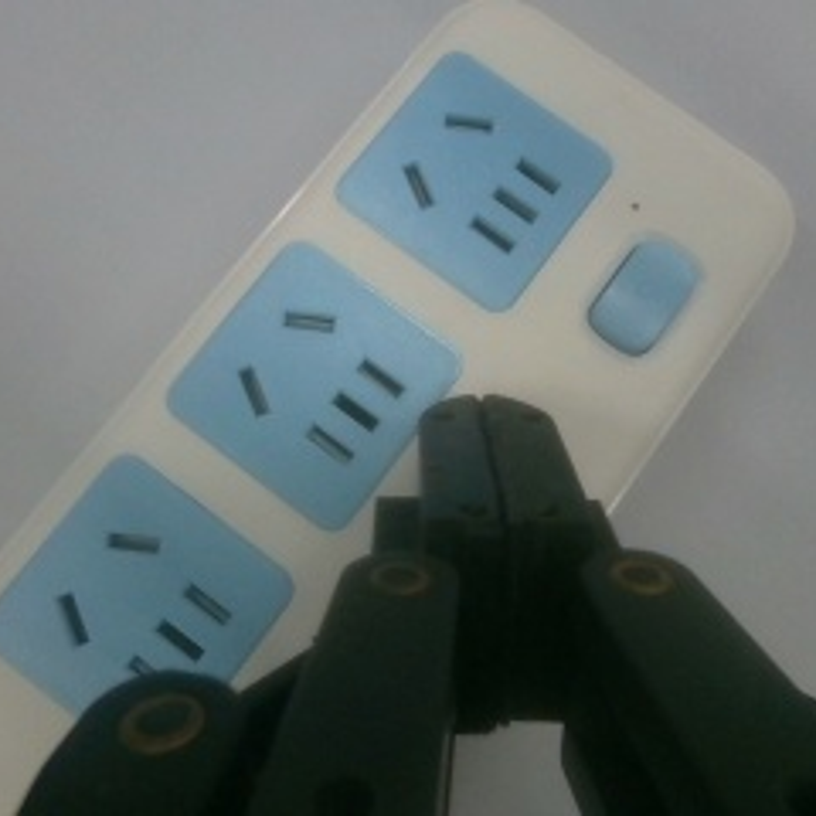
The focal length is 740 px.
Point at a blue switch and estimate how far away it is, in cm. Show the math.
Pixel: (651, 283)
Opposite edges: (610, 345), (678, 247)
Size in the image = √((678 - 610)² + (345 - 247)²) = 119 px
Physical size ≈ 1.8 cm
Distance = focal length × physical size / size in the image = 740 × 1.8 / 119 = 11.2 cm
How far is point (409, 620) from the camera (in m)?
0.06
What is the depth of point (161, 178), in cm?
14.8
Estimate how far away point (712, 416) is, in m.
0.15
